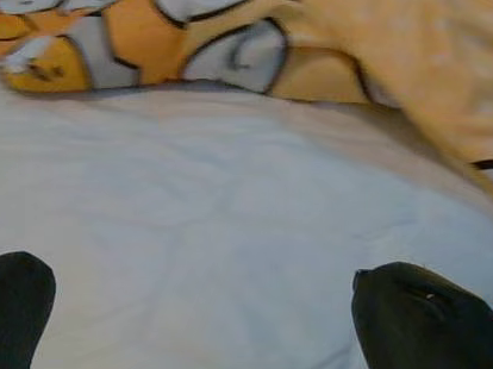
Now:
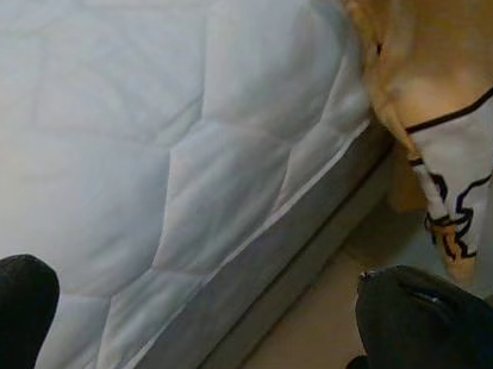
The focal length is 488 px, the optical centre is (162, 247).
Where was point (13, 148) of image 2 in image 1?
[115, 362]
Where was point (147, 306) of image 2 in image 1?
out of view
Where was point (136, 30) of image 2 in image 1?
[284, 252]
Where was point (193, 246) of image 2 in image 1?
out of view
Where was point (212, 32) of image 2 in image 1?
hidden
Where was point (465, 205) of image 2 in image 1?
out of view
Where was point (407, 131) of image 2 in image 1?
out of view
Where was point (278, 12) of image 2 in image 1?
[459, 264]
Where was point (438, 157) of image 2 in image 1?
out of view
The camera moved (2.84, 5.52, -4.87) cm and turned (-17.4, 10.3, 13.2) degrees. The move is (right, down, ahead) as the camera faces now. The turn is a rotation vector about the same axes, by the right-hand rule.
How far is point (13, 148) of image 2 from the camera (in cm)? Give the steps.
Match in image 1: (115, 362)
Lens distortion: small
Corrected for the turn = (115, 362) rotated by (17.4, -10.3, -13.2) degrees = (38, 232)
Parallax in y = 232 - 148 = 84 px
Pixels from centre = 232 - 247 = -15 px
Depth = (focal length · move down - pixels from centre · move ahead) / parallax = (488 · 5.52 - (-15) · (-4.87)) / 84 = (2693.76 - 73.05) / 84 = 2620.71 / 84 = 31.2 cm
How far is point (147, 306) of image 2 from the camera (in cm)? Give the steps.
Match in image 1: out of view, so can't triangulate
Estimated depth ≈ 32.9 cm
